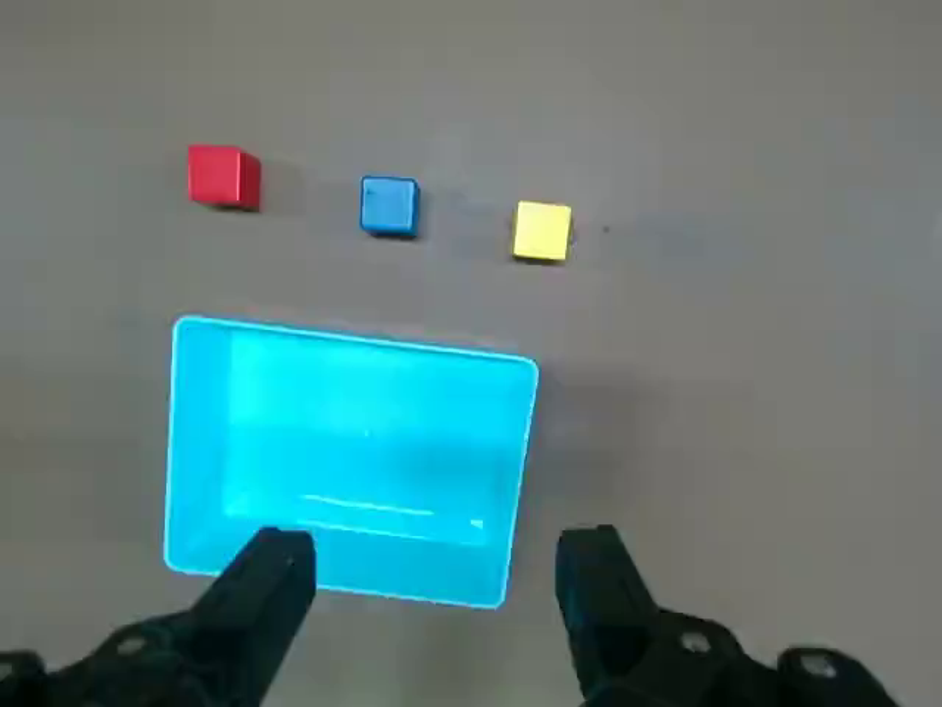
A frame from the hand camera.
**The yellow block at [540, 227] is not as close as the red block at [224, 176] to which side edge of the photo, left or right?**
left

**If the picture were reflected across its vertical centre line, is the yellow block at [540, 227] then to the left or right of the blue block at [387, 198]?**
left

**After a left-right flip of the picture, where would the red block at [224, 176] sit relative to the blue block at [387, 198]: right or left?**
right

